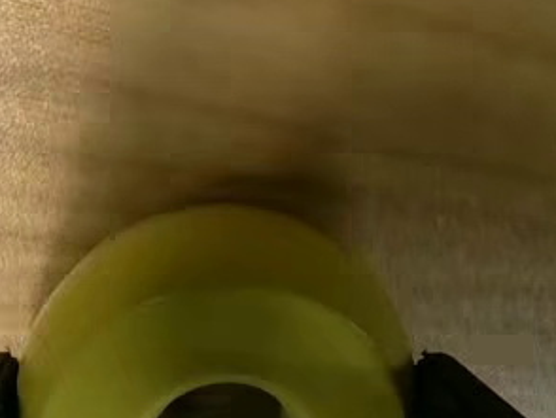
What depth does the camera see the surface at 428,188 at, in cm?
10.2

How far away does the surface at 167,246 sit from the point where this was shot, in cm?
8.1

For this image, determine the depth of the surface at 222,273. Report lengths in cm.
7.9

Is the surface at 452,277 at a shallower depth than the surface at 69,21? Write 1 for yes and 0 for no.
0

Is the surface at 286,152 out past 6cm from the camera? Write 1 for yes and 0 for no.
1

